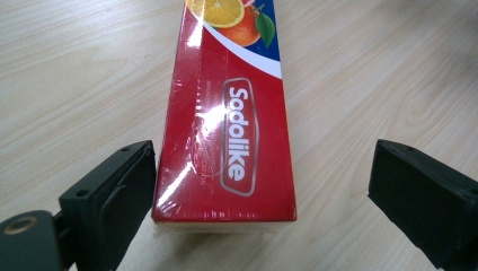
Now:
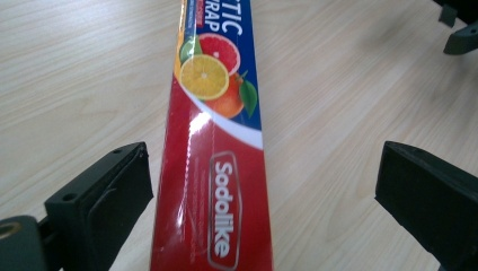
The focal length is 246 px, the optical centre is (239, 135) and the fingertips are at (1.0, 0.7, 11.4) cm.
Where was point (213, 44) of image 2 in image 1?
out of view
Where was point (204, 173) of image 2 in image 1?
[217, 96]
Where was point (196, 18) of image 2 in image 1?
out of view
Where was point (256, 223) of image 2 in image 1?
[274, 149]
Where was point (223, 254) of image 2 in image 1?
[238, 179]
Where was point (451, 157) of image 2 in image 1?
out of view
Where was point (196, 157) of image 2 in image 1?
[208, 80]
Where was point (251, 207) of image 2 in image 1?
[269, 133]
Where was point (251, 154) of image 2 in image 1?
[269, 81]
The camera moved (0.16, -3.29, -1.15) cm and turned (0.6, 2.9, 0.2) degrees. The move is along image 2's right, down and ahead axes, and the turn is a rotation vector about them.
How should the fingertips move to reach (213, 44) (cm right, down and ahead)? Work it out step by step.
Match in image 1: out of view, so can't triangulate
Estimated depth ≈ 15.1 cm
Right of the camera = (x - centre x) × depth / focal length = (213 - 239) × 15.1 / 246 = -1.6 cm
Down from the camera = (y - centre y) × depth / focal length = (44 - 135) × 15.1 / 246 = -5.6 cm
From the fingertips = (right, down, depth) - fingertips = (-1.6, -5.6, 15.1) - (1.0, 0.7, 11.4) = (-2.6, -6.3, 3.7) cm
Would closing now pinch that exact spot? no
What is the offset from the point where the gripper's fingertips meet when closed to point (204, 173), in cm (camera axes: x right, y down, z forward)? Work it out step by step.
Match in image 1: (217, 96)
Lens distortion: small
Without the rotation = (217, 96) rotated by (-0.6, -2.9, -0.2) degrees = (204, 99)
Disparity in y = 99 - 173 = -74 px
Pixels from centre = 99 - 135 = -36 px
Depth = (focal length × move down - pixels from centre × move ahead) / disparity = (246 × (-3.29) - (-36) × (-1.15)) / (-74) = (-809.34 - 41.4) / (-74) = -850.74 / (-74) = 11.5 cm
Right of the camera = (x - centre x) × depth / focal length = (204 - 239) × 11.5 / 246 = -1.6 cm
Down from the camera = (y - centre y) × depth / focal length = (173 - 135) × 11.5 / 246 = 1.8 cm
From the fingertips = (right, down, depth) - fingertips = (-1.6, 1.8, 11.5) - (1.0, 0.7, 11.4) = (-2.6, 1.1, 0.1) cm
Would closing now pinch that exact spot? maybe
